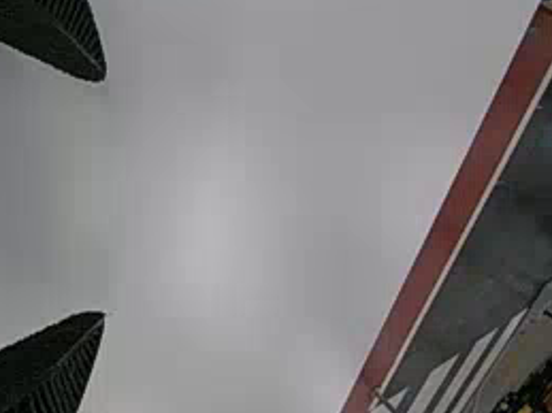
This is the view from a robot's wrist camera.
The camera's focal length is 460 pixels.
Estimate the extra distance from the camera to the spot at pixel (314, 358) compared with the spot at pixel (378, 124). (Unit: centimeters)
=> Roughly 15.5 centimeters.
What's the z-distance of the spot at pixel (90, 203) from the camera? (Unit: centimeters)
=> Roughly 23.7 centimeters.
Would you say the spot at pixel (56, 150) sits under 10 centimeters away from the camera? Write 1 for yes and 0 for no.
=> 0
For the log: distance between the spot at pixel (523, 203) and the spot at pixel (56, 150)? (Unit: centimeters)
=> Roughly 380.9 centimeters.
